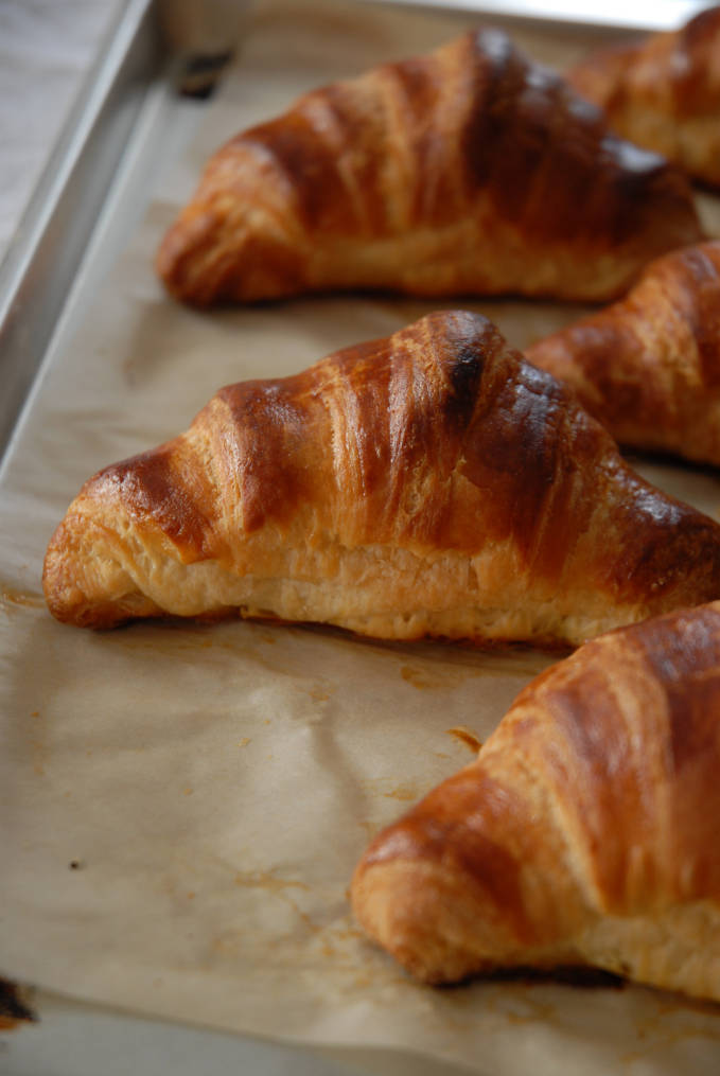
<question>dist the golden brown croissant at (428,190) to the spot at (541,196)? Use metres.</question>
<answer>0.029 metres.</answer>
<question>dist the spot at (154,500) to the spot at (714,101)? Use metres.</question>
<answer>0.213 metres.</answer>
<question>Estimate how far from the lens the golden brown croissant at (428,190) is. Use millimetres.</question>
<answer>440 millimetres.</answer>
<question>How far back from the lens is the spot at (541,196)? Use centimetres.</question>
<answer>44.5 centimetres.</answer>
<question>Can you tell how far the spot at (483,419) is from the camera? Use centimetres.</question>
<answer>36.7 centimetres.</answer>
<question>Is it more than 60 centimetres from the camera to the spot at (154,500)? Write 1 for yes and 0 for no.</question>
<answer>0</answer>
